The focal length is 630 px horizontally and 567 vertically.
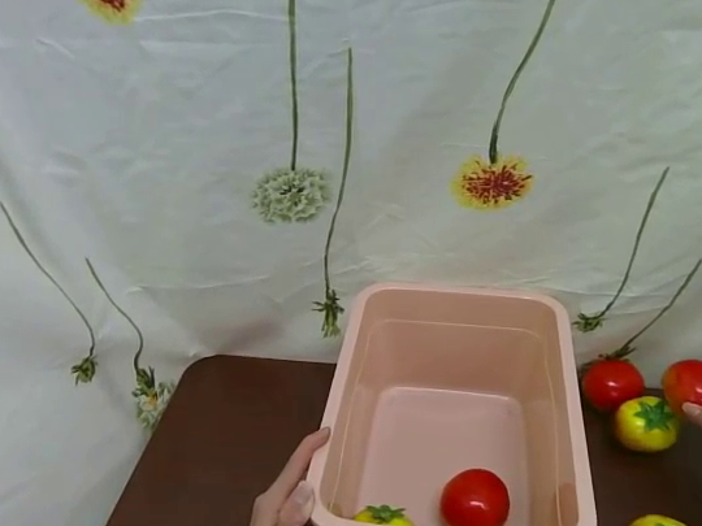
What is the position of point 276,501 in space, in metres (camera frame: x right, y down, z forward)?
(-0.061, 0.215, 0.507)

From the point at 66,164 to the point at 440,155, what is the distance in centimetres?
34.4

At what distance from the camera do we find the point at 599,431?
0.73 m

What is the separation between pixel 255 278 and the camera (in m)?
0.72

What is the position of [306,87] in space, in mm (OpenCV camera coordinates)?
(-36, -162, 533)

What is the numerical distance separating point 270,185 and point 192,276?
16.8 centimetres

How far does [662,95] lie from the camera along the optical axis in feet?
1.64

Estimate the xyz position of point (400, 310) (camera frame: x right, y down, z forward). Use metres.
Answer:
(0.059, 0.062, 0.735)

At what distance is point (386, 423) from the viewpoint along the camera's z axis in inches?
29.14

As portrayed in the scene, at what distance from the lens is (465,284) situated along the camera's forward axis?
0.69 metres

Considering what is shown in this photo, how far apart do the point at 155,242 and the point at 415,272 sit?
27.3 centimetres

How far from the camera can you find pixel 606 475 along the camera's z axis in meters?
0.73

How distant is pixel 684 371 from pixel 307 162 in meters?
0.46

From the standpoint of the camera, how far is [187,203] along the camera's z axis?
0.62 m

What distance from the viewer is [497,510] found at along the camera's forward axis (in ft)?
2.00

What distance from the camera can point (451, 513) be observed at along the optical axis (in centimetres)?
60.0
